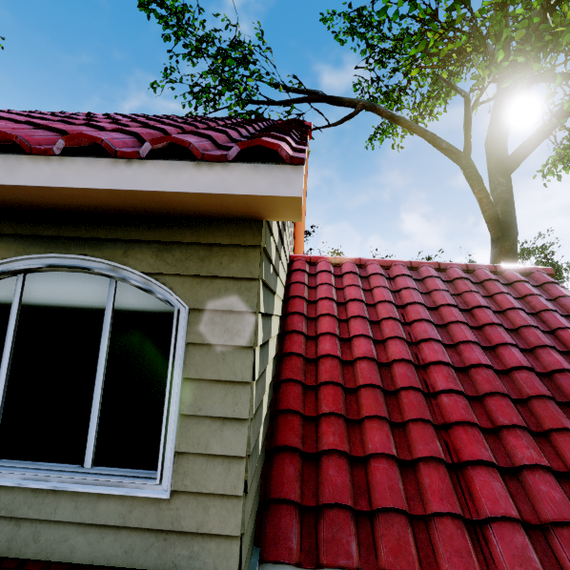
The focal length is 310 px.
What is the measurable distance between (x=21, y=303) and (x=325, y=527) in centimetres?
315

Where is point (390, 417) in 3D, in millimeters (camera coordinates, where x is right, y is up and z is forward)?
(1246, -1554, 3614)

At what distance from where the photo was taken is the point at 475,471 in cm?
310

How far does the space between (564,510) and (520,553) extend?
66 cm

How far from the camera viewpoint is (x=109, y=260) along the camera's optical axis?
2.37 m

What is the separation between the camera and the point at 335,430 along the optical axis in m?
3.41

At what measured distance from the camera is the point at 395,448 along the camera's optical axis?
3314 millimetres

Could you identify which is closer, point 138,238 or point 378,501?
point 138,238

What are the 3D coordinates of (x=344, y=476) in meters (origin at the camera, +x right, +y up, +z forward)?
(0.59, -1.89, 3.07)

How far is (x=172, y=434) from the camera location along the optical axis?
2203 mm

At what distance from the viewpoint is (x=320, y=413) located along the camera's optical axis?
11.8 feet

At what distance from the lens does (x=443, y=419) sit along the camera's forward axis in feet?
11.8

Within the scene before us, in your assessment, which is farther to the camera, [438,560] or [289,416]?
[289,416]

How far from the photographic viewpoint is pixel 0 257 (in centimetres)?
242

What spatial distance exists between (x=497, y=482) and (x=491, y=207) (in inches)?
462

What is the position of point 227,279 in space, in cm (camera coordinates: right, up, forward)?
(-43, 4, 231)

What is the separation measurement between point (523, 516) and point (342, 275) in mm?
4006

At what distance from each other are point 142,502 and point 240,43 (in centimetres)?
1907

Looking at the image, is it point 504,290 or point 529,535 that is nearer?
point 529,535

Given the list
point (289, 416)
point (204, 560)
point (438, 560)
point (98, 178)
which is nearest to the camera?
point (98, 178)

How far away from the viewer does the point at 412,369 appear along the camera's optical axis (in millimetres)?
4094

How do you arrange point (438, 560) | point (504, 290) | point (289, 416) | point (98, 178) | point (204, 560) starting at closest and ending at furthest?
point (98, 178) < point (204, 560) < point (438, 560) < point (289, 416) < point (504, 290)

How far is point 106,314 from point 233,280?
1.00m
